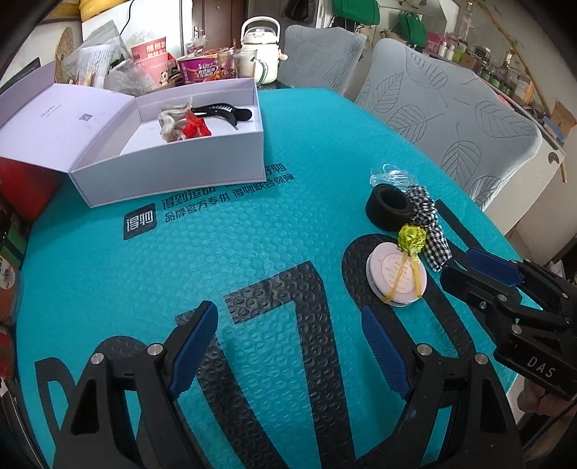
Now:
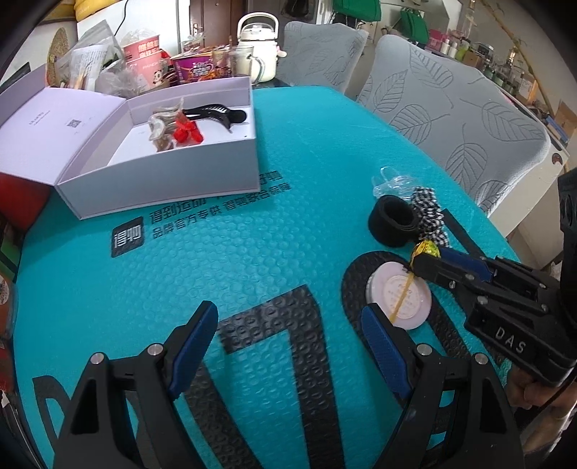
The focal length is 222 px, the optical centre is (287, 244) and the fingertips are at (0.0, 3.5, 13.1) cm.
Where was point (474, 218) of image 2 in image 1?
[466, 208]
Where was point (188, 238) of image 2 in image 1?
[199, 221]
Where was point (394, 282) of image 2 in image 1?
[391, 260]
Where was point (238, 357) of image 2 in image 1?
[247, 326]
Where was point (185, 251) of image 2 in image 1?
[197, 232]
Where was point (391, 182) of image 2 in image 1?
[387, 175]
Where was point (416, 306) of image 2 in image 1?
[413, 281]
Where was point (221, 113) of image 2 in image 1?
[228, 112]
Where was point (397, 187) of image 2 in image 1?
[392, 179]
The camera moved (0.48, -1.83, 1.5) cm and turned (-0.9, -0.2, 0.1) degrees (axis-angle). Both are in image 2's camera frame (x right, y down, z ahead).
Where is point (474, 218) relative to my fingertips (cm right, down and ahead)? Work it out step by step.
Same point in image 1: (466, 208)
Lens distortion: too large to triangulate
Depth ≈ 20.4 cm
Right of the camera ≈ 23.5 cm
Down from the camera ≈ -3.3 cm
From the fingertips = (right, down, depth) - fingertips = (23.5, -3.3, 20.4) - (0.0, 3.5, 13.1) = (23.5, -6.8, 7.3) cm
Would closing now pinch that exact spot? no
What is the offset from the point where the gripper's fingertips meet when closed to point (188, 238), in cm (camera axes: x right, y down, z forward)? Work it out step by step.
Same point in image 1: (199, 221)
Lens distortion: too large to triangulate
Depth ≈ 17.0 cm
Right of the camera ≈ -8.2 cm
Down from the camera ≈ -0.5 cm
From the fingertips = (right, down, depth) - fingertips = (-8.2, -0.5, 17.0) - (0.0, 3.5, 13.1) = (-8.2, -4.0, 3.9) cm
Would closing now pinch that exact spot? no
